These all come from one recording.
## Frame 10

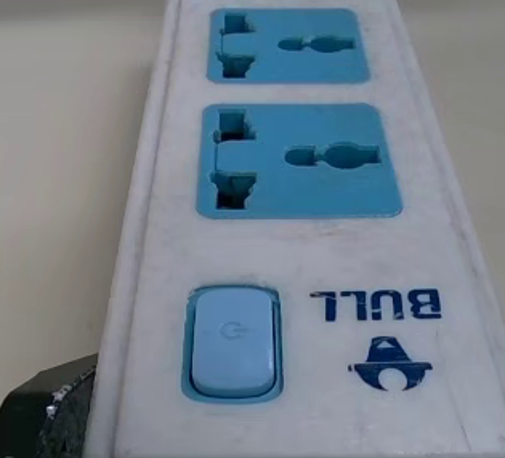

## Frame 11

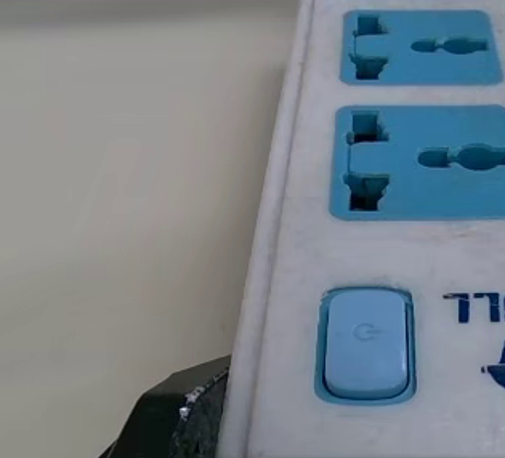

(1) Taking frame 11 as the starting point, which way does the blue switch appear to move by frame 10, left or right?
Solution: Left
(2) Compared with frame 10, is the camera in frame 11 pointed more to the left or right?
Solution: Left
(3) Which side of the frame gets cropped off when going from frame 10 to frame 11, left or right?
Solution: Right
